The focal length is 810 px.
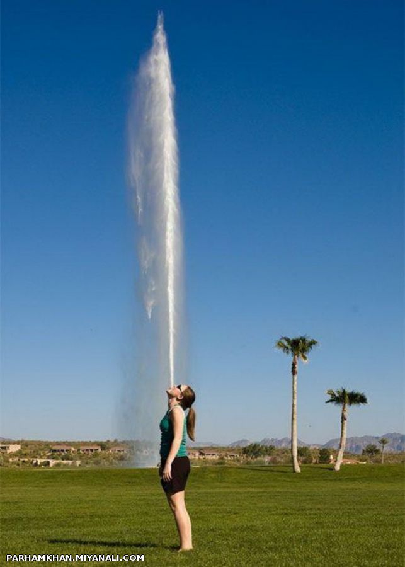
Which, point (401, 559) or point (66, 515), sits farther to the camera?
point (66, 515)

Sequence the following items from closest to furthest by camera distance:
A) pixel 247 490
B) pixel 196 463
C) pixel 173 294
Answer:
1. pixel 247 490
2. pixel 173 294
3. pixel 196 463

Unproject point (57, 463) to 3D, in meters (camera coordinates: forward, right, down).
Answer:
(68.06, -12.14, 15.07)

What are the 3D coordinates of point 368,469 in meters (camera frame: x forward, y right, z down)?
(55.72, 11.41, 12.73)

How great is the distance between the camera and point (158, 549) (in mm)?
12141

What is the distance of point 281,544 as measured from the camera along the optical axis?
12531 mm

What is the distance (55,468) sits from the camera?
56.0 m

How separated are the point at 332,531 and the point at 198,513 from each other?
551 cm

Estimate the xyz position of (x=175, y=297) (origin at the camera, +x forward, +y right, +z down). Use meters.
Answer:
(44.66, -1.49, 0.74)

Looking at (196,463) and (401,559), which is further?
(196,463)

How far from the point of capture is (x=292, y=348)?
59250 mm

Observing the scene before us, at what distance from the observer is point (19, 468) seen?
5456 centimetres

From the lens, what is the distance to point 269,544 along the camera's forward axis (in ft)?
41.1

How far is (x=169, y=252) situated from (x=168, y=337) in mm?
4745

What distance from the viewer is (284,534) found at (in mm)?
13883

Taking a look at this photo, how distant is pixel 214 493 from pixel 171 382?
44.2 ft

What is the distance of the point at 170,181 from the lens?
45875mm

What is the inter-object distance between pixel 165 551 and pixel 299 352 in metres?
47.9

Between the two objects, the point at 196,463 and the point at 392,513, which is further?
the point at 196,463

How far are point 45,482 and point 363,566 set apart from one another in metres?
35.2

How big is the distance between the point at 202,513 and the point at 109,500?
772 centimetres

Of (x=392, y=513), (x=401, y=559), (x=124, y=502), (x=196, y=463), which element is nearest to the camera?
(x=401, y=559)

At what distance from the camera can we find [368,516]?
58.6ft
